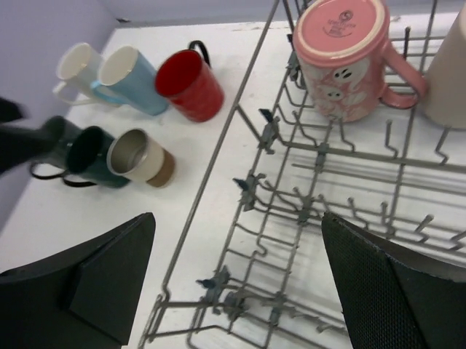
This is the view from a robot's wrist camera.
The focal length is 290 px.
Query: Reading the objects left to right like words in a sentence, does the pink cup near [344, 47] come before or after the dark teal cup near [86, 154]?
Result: After
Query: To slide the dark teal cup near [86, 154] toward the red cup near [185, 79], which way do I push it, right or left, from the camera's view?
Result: Right
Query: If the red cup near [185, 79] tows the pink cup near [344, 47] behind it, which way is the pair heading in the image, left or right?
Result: Left
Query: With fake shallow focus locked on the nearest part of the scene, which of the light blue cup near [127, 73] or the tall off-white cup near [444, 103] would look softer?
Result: The light blue cup
